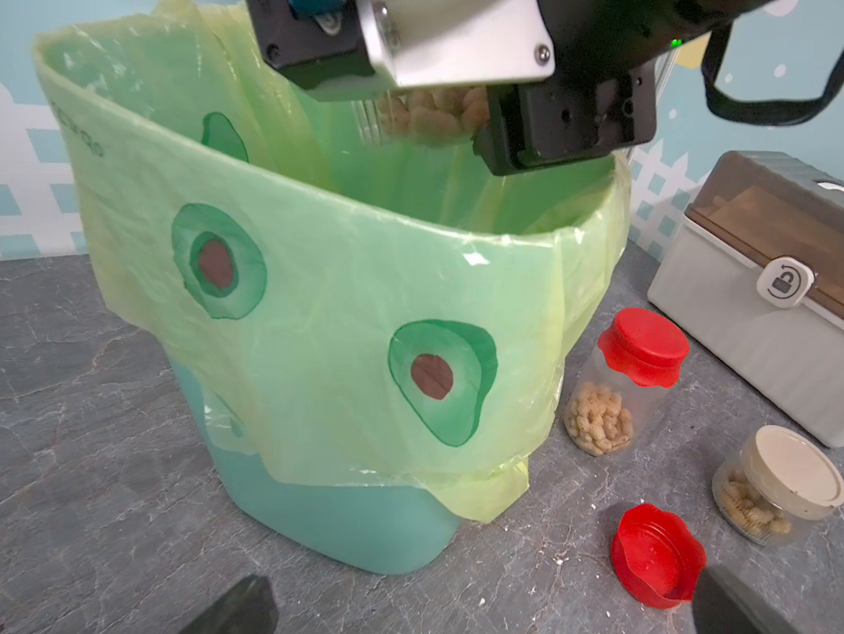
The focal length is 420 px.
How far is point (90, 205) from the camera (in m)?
0.144
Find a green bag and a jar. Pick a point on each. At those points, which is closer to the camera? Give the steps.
Green bag: pixel (371, 290), depth ≈ 12.3 cm
Jar: pixel (779, 486), depth ≈ 35.2 cm
Compare the depths: 12.3 < 35.2
Closer to the camera: green bag
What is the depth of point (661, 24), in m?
0.129
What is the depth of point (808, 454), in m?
0.381
